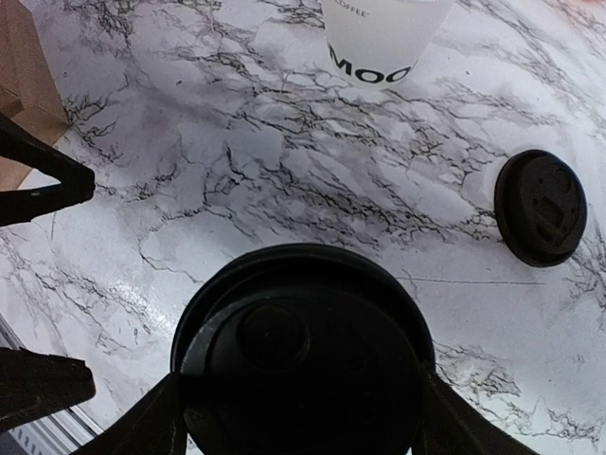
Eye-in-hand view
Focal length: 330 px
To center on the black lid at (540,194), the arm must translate right.
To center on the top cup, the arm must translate right.
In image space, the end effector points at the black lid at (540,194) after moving up.
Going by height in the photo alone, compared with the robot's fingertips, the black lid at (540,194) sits higher.
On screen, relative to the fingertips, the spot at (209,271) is higher.
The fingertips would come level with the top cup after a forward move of 0.12 m.
